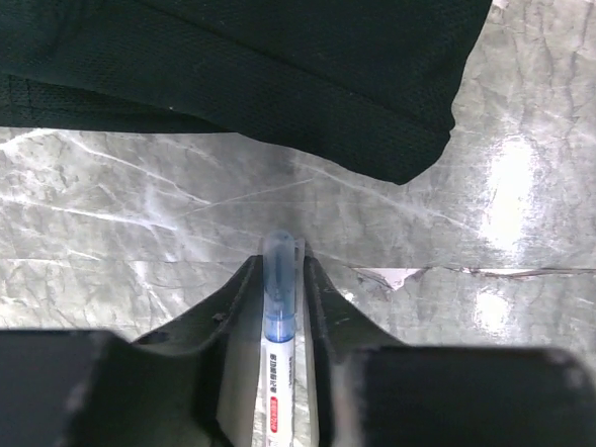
From where the picture was taken, point (349, 206) is about 0.14 m away.
From where the picture was taken, point (330, 36) is about 0.10 m away.
From where the picture was taken, point (473, 193) is about 0.14 m away.
From where the picture was taken, point (302, 43) is about 0.10 m away.
